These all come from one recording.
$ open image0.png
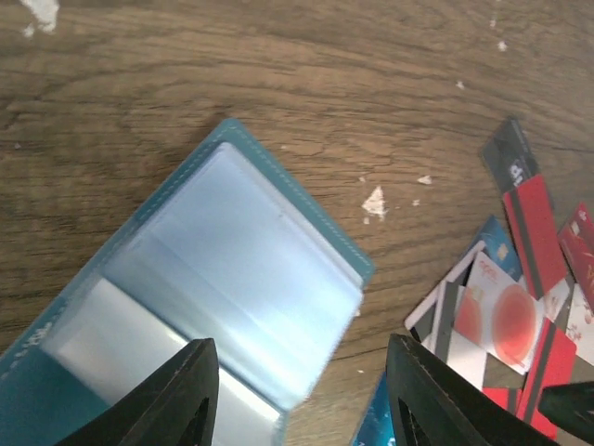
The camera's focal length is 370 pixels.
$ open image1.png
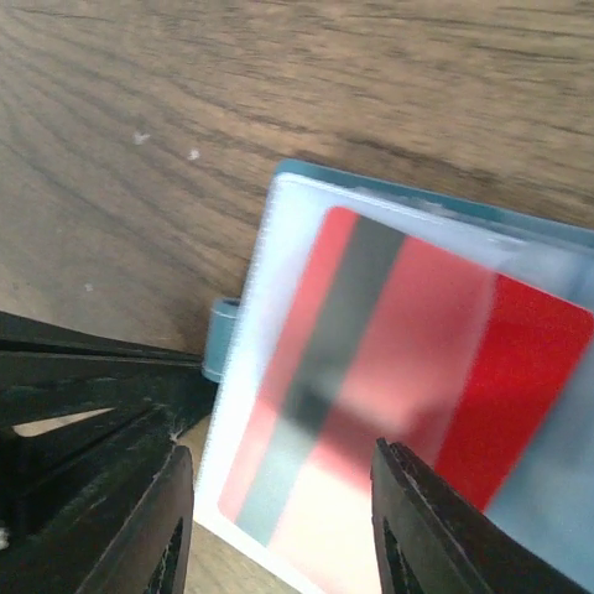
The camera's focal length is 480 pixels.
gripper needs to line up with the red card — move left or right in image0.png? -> right
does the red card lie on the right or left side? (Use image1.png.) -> right
